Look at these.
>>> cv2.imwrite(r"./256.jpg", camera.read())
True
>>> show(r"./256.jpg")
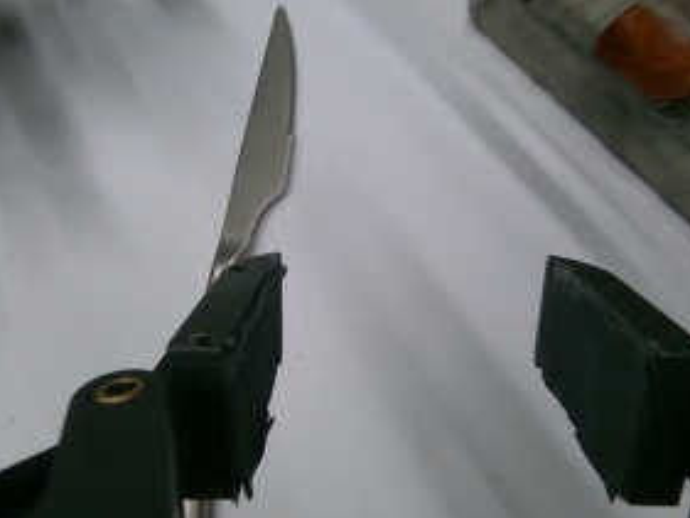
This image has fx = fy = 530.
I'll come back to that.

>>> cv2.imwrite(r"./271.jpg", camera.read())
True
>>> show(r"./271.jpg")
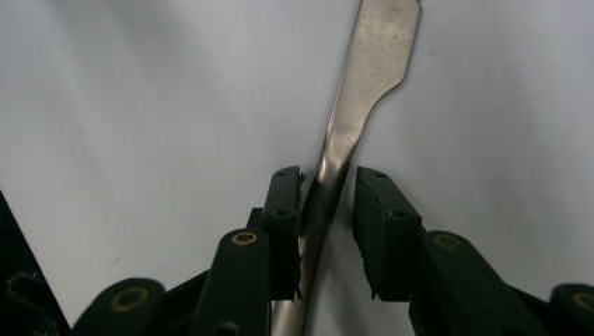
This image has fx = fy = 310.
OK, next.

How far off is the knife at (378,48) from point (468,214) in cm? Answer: approx. 6.4 cm
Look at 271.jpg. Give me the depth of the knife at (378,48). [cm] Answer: approx. 9.9 cm
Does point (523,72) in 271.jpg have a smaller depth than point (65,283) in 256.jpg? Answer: yes
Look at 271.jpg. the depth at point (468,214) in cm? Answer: approx. 10.3 cm
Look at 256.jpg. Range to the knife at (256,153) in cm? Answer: approx. 21.2 cm
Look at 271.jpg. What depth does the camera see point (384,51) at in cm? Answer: approx. 9.9 cm
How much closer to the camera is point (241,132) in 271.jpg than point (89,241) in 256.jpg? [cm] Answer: 10.8 cm
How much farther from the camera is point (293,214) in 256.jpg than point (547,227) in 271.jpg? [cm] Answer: 9.9 cm
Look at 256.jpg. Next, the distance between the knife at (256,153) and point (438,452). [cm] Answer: approx. 13.0 cm
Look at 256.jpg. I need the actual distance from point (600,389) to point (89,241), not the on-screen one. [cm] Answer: approx. 19.6 cm
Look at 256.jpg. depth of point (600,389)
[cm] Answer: approx. 8.0 cm
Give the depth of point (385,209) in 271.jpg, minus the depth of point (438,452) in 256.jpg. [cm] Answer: -8.8 cm
